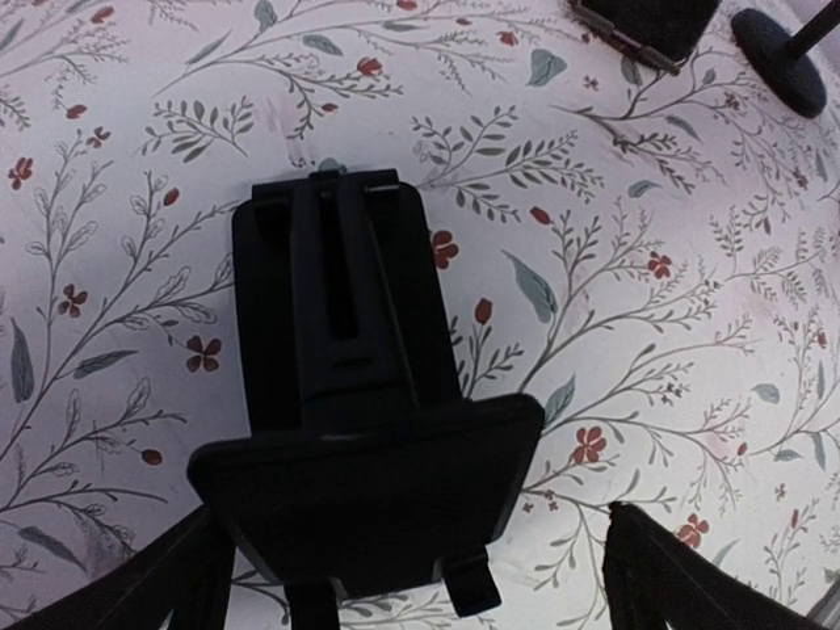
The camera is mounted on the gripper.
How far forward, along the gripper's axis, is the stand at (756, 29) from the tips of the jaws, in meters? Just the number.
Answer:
0.261
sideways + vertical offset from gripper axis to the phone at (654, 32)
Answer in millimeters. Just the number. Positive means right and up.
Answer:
129, 142
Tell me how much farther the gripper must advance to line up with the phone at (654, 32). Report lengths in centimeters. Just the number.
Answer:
17.2
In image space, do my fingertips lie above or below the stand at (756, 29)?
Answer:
below
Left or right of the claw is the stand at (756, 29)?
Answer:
right
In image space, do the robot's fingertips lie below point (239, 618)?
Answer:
no
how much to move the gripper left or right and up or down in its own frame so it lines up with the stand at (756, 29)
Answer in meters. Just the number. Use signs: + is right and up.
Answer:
0.282, 0.191
